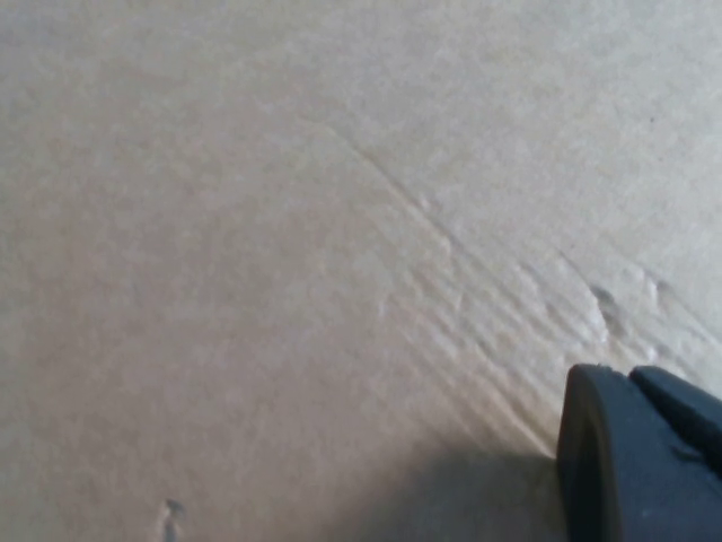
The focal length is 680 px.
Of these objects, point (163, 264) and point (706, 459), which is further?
point (163, 264)

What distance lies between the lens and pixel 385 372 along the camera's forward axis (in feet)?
0.443

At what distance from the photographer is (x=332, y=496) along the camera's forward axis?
0.405 feet

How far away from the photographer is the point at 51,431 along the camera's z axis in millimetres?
125

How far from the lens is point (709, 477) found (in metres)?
0.082

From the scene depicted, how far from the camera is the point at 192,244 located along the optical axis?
0.474 ft

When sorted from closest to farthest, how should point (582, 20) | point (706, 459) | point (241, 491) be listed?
point (706, 459) → point (241, 491) → point (582, 20)

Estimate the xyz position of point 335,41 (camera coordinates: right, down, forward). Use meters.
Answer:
(-0.005, -0.061, 0.176)

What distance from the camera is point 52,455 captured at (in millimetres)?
123

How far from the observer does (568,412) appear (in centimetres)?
11.5

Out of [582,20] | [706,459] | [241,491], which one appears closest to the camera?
[706,459]

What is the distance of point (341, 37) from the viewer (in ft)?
0.581

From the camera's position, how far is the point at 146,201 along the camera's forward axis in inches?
5.85

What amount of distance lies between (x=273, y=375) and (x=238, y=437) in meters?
0.013

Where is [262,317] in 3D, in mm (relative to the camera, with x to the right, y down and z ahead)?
(-19, 8, 138)

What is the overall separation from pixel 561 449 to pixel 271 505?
0.051 m

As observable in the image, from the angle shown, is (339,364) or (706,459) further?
(339,364)

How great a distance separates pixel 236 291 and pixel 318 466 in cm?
3.9

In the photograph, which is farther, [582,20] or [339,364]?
[582,20]

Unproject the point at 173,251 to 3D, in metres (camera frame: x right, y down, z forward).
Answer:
(-0.038, -0.006, 0.143)

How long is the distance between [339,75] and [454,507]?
0.346 feet

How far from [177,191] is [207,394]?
47 mm

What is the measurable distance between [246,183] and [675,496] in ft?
0.352
